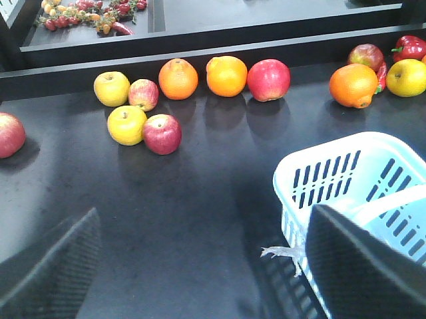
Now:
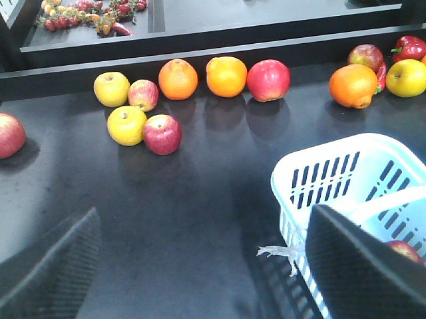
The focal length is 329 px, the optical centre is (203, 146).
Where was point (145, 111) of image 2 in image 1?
[145, 111]
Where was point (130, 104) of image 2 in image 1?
[130, 103]
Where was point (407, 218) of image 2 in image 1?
[408, 215]
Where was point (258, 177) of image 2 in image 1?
[259, 176]
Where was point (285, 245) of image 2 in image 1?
[288, 245]
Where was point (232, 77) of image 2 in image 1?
[232, 76]
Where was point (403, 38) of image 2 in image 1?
[403, 38]
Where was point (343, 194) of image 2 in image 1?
[344, 193]
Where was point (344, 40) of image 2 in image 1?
[344, 39]
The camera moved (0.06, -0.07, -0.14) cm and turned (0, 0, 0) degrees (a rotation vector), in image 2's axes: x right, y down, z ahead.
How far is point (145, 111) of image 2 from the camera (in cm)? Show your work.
Match in image 1: (145, 111)
Lens distortion: small
With the camera's turn undone = (145, 111) rotated by (0, 0, 0) degrees = (145, 111)
Disparity in x = 145 - 145 = 0 px, too small to triangulate
Depth ≈ 74.7 cm
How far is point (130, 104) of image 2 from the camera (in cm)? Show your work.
Match in image 1: (130, 103)
Lens distortion: small
With the camera's turn undone = (130, 103) rotated by (0, 0, 0) degrees = (130, 103)
Disparity in y = 103 - 104 = -1 px, too small to triangulate
Depth ≈ 74.0 cm
